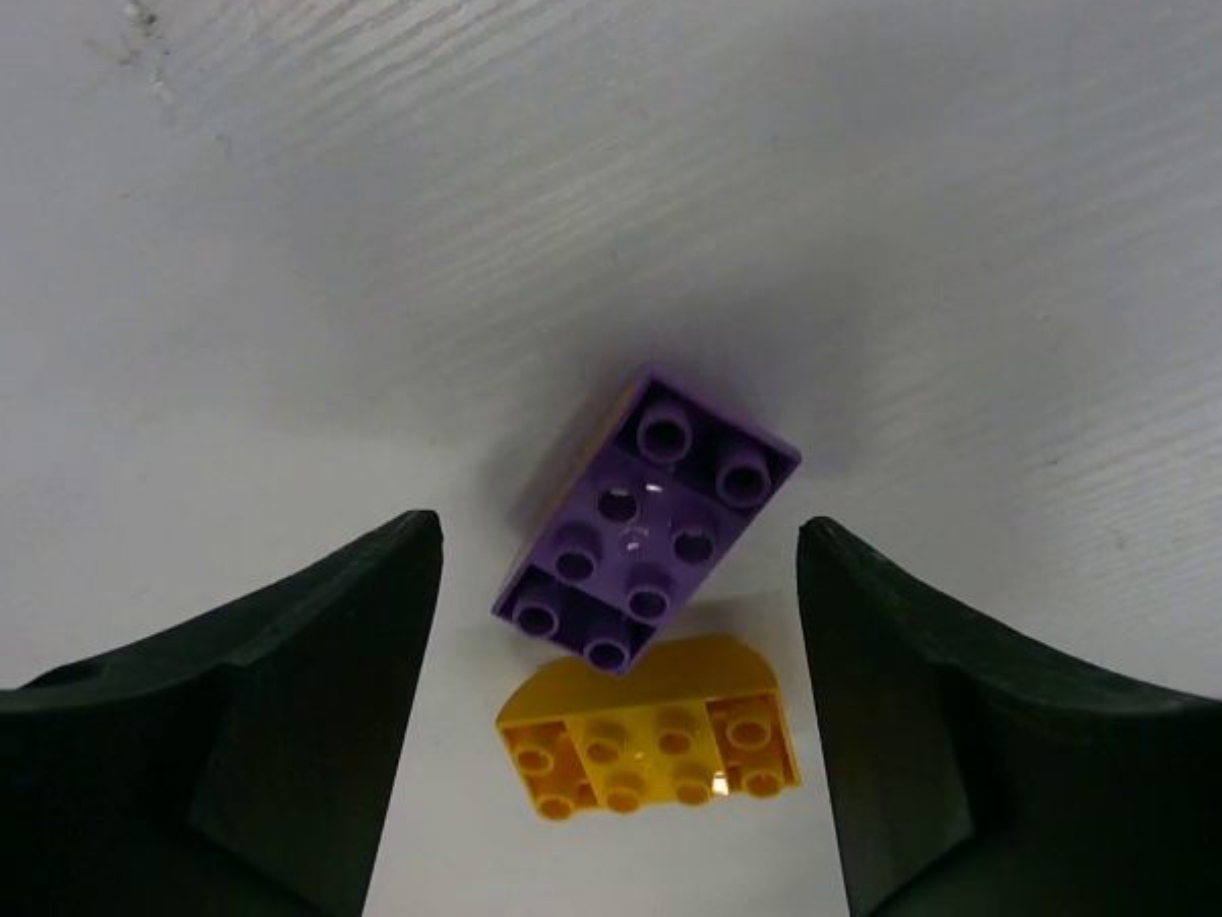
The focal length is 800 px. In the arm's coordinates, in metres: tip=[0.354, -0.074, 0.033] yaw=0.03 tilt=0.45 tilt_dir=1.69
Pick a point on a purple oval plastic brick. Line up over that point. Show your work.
Purple oval plastic brick: pixel (665, 423)
Going straight down, the gripper lands at: (613, 531)
Error right in the picture ≈ 0.010 m
Error up in the picture ≈ 0.023 m
Picture right, in the arm's axes = (cos(yaw), sin(yaw)) = (cos(0.03), sin(0.03)) = (1.000, 0.030)
Picture up, in the arm's axes = (-sin(yaw), cos(yaw)) = (-0.030, 1.000)
Move = error right · picture right + error up · picture up = 0.010 · (1.000, 0.030) + 0.023 · (-0.030, 1.000) = (0.009, 0.023) m
Target = tip + move = (0.354, -0.074) + (0.009, 0.023) = (0.363, -0.051) m
Length of the move = √(0.009² + 0.023²) = 0.025 m
Lined up before the move (within 0.02 m)? 0.025 ≥ 0.02, so no
